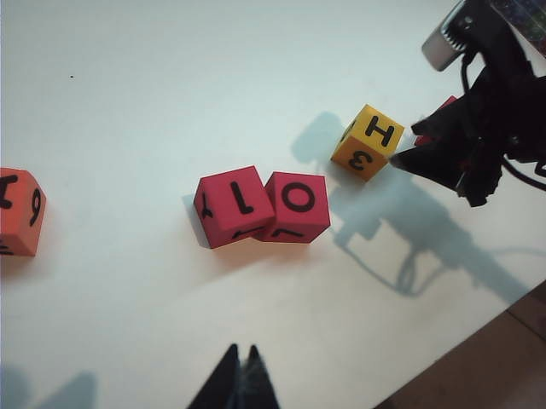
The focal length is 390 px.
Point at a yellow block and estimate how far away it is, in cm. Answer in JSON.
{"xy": [367, 141], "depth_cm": 39.6}
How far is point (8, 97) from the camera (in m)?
0.351
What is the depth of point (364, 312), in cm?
37.2
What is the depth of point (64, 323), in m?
0.294
